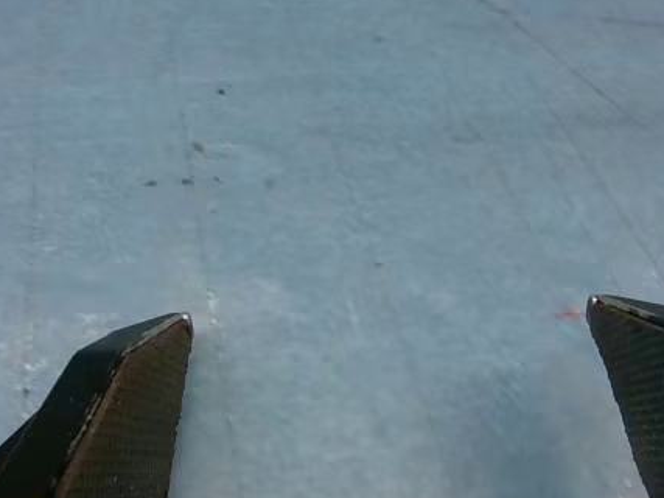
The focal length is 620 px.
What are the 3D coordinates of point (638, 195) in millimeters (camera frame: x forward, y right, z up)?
(162, 82, 14)

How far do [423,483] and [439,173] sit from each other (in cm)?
7.9

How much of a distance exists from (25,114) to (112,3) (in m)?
0.05

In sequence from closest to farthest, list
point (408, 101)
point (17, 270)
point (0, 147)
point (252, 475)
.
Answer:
point (252, 475) < point (17, 270) < point (0, 147) < point (408, 101)

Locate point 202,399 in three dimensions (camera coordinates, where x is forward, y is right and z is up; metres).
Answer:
(0.119, -0.025, -0.029)

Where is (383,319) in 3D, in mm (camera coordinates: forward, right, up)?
(133, 11, -16)

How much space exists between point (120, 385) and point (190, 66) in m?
0.12

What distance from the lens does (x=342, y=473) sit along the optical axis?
114mm

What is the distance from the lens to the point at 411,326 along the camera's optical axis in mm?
133

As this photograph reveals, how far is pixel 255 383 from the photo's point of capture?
12.2cm

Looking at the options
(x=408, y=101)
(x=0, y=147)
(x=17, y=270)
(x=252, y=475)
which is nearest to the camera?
(x=252, y=475)

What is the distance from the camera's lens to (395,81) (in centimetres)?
18.0

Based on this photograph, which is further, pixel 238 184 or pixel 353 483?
pixel 238 184

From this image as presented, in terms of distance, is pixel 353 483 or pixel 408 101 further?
pixel 408 101

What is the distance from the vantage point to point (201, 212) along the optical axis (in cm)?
14.6

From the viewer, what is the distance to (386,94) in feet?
0.58

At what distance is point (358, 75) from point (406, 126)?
0.96 inches

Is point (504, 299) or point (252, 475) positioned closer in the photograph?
point (252, 475)

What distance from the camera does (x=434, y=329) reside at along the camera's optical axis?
13.3cm

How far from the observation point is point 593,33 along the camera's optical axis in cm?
20.4

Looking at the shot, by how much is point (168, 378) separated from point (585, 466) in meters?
0.08

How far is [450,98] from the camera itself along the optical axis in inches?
7.01

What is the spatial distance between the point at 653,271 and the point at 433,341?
0.198 ft
